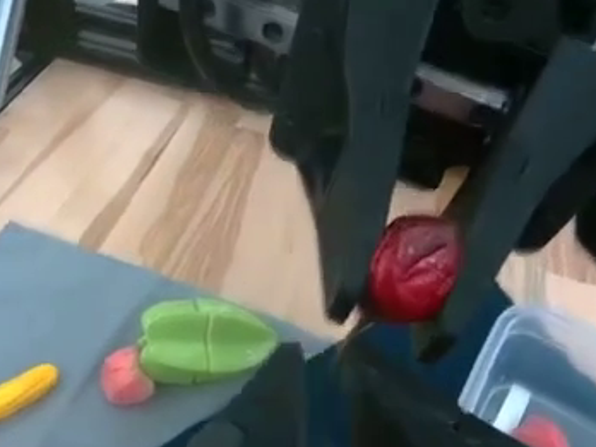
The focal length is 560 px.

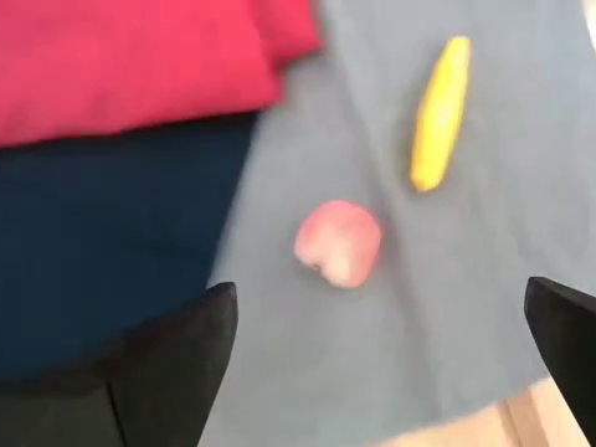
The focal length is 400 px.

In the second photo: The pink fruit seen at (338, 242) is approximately three centimetres in width.
